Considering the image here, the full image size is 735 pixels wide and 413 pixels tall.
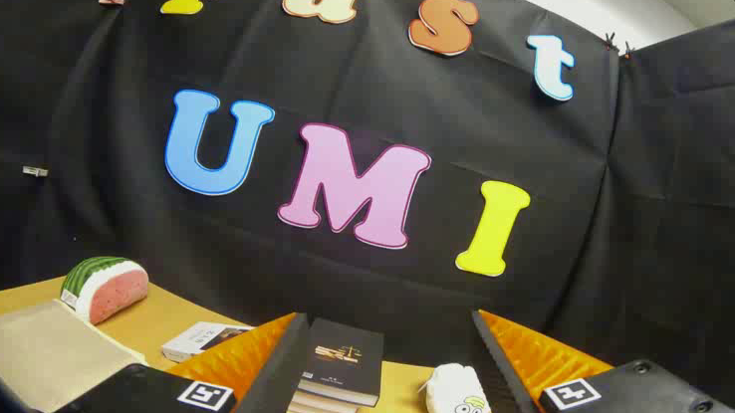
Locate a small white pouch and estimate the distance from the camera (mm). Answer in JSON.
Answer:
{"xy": [456, 399], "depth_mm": 498}

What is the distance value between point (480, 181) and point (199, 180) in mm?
801

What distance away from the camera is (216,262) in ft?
2.81

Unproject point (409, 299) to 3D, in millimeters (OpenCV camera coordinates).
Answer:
(115, 301, 883)

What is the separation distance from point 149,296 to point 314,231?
1.730ft

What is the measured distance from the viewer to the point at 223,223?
0.86m

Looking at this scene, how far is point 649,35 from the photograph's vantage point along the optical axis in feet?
2.89

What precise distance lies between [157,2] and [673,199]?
1.94 meters

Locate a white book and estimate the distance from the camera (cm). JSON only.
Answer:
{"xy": [202, 339], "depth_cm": 54.9}

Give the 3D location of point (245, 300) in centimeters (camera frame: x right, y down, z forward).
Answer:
(-35.1, 31.0, 85.9)

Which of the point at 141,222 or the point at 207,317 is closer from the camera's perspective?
the point at 207,317

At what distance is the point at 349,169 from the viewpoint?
2.826 ft

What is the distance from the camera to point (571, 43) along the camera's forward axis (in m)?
0.87

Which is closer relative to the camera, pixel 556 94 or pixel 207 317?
pixel 207 317

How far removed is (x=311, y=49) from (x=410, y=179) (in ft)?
1.71

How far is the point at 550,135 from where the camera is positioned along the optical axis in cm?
88.3

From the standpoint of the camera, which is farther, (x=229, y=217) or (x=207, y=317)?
(x=229, y=217)

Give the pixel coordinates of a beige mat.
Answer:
(43, 354)

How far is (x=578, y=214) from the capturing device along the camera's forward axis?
2.957 ft

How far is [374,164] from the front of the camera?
863 millimetres
